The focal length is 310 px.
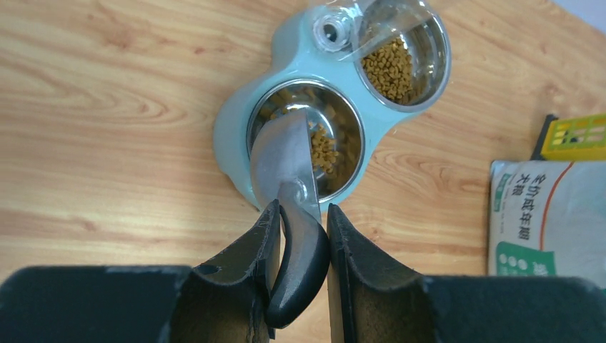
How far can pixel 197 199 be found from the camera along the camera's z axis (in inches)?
11.94

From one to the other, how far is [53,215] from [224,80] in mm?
193

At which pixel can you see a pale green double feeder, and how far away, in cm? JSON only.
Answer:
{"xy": [232, 136], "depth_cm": 27.7}

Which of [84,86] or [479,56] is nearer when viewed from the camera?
[84,86]

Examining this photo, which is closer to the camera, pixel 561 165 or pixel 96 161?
pixel 96 161

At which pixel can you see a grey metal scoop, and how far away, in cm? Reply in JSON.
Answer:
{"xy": [286, 161], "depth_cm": 17.8}

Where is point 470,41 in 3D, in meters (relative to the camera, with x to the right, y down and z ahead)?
(0.239, -0.195, 0.450)

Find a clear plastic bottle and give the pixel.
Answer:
(364, 24)

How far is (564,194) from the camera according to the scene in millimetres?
339

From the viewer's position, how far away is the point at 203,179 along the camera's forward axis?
30.5 centimetres

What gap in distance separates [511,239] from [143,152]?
0.442m

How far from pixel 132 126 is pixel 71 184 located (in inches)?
2.76

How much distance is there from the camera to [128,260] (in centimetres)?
28.0

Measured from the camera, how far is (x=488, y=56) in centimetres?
46.5

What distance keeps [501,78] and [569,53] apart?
194 mm

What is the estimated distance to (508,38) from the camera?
483 millimetres

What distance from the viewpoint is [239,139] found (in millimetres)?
270

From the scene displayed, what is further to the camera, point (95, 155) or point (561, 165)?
point (561, 165)

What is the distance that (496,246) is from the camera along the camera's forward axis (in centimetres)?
42.5

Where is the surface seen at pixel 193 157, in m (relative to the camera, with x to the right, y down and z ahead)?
(-0.113, -0.016, 0.302)
